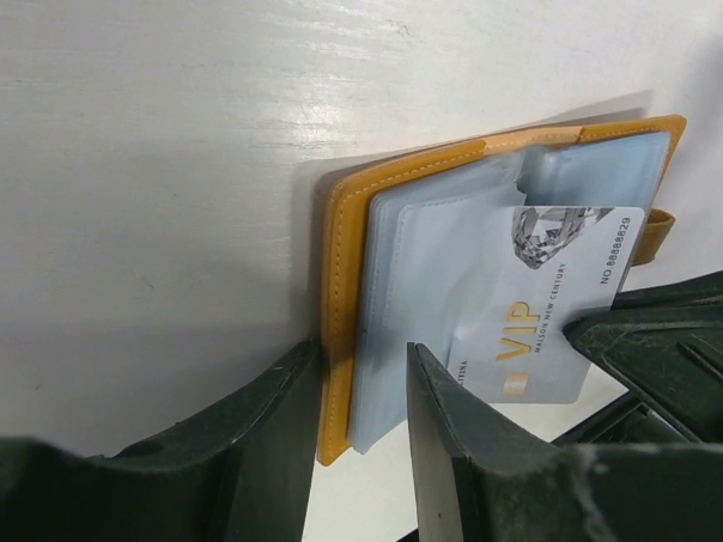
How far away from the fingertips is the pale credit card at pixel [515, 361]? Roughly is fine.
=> approximately 7 centimeters
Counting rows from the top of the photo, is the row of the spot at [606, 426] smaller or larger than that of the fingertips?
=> larger
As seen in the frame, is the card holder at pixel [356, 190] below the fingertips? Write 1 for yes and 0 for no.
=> 0
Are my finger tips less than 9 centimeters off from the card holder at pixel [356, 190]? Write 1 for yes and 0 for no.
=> 1
